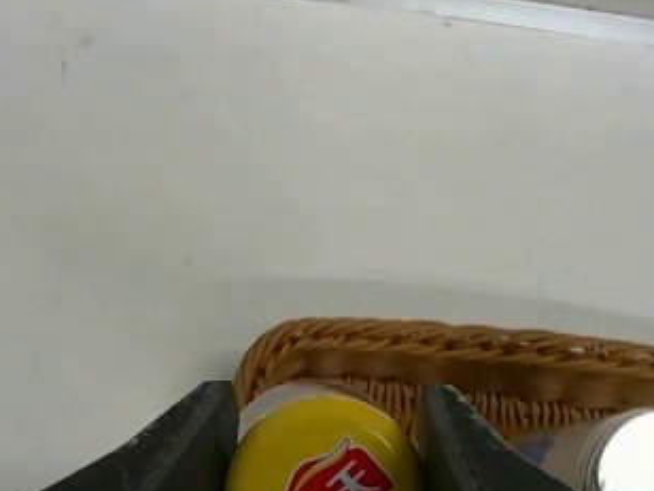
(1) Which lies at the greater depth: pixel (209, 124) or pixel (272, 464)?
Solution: Pixel (209, 124), by depth.
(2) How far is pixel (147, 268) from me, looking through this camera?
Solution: Approximately 447 millimetres.
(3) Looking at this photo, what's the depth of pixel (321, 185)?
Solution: Its depth is about 474 millimetres.
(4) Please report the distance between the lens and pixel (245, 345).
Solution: Depth: 439 millimetres.
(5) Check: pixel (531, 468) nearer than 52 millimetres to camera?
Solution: no
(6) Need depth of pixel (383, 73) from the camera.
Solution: That's 502 millimetres.
